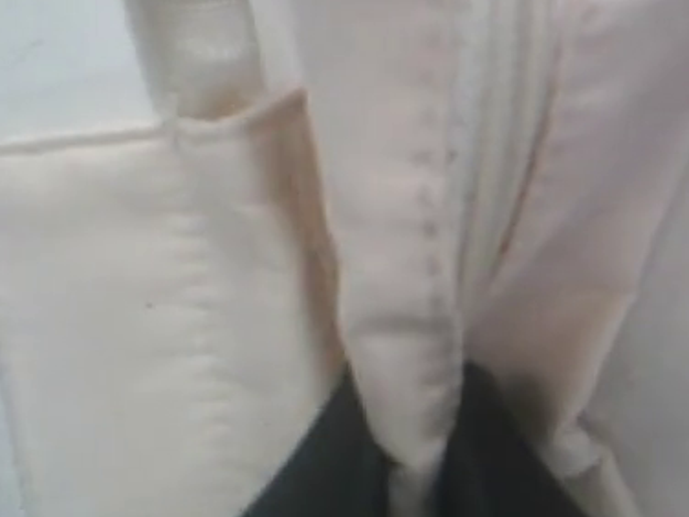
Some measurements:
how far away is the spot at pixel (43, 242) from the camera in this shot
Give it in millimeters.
around 167mm
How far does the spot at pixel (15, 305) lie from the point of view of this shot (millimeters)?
around 170mm
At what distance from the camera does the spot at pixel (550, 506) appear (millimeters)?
around 84mm
